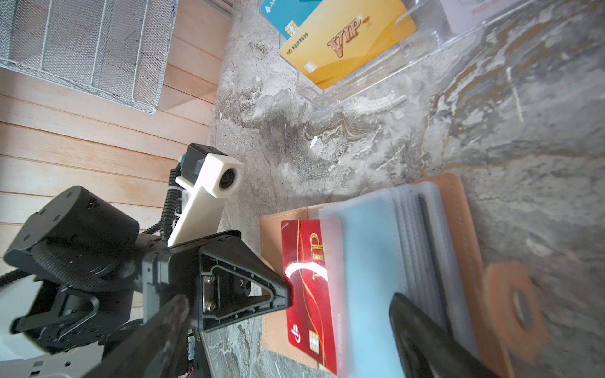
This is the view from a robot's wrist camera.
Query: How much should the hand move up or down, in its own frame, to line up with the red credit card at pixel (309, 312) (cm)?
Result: down by 5.0
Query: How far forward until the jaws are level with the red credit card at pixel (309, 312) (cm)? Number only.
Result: 3.0
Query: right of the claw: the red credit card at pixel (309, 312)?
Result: yes
